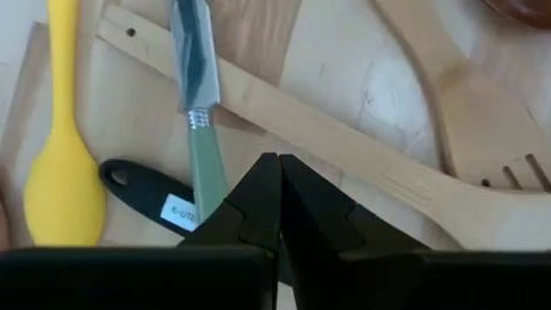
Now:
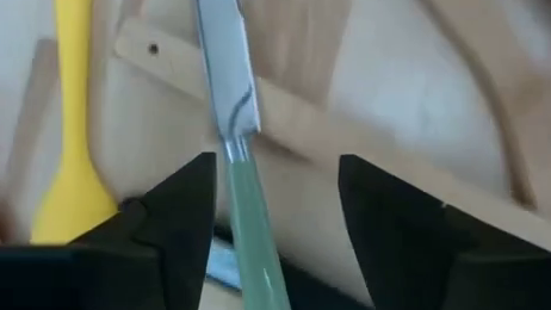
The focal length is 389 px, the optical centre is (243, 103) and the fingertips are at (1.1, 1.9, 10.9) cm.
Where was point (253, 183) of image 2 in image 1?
[212, 147]
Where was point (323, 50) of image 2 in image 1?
[279, 35]
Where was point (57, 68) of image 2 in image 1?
[49, 48]
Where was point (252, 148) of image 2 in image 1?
[215, 119]
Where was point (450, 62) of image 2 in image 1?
[390, 49]
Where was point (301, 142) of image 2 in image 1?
[257, 115]
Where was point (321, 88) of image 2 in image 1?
[277, 66]
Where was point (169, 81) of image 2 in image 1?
[144, 61]
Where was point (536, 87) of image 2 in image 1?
[461, 75]
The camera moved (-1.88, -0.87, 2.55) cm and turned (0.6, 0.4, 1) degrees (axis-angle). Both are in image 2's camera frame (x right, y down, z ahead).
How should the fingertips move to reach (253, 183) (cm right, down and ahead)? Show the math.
In image 1: (212, 147)
Lens distortion: small
Without the rotation = (212, 147) rotated by (-0.6, -0.4, -1) degrees = (210, 152)
Parallax in x = 210 − 253 = -43 px
Pixels from centre = 210 − 243 = -33 px
Depth = (focal length × move right − pixels from centre × move ahead) ÷ parallax = (389 × (-1.88) − (-33) × 2.55) ÷ (-43) = (-731.32 − (-84.15)) ÷ (-43) = -647.17 ÷ (-43) = 15.1 cm
Right of the camera = (x − centre x) × depth ÷ focal length = (253 − 243) × 15.1 ÷ 389 = 0.4 cm
Down from the camera = (y − centre y) × depth ÷ focal length = (183 − 103) × 15.1 ÷ 389 = 3.1 cm
From the fingertips = (right, down, depth) − fingertips = (0.4, 3.1, 15.1) − (1.1, 1.9, 10.9) = (-0.7, 1.2, 4.2) cm
Between the fingers? no
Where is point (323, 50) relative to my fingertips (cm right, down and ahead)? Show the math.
In image 1: (279, 35)
Lens distortion: small
Without the rotation = (279, 35) rotated by (-0.6, -0.4, -1) degrees = (275, 39)
Parallax in x = 275 − 323 = -48 px
Pixels from centre = 275 − 243 = 32 px
Depth = (focal length × move right − pixels from centre × move ahead) ÷ parallax = (389 × (-1.88) − 32 × 2.55) ÷ (-48) = (-731.32 − 81.6) ÷ (-48) = -812.92 ÷ (-48) = 16.9 cm
Right of the camera = (x − centre x) × depth ÷ focal length = (323 − 243) × 16.9 ÷ 389 = 3.5 cm
Down from the camera = (y − centre y) × depth ÷ focal length = (50 − 103) × 16.9 ÷ 389 = -2.3 cm
From the fingertips = (right, down, depth) − fingertips = (3.5, -2.3, 16.9) − (1.1, 1.9, 10.9) = (2.4, -4.2, 6.0) cm
Between the fingers? no
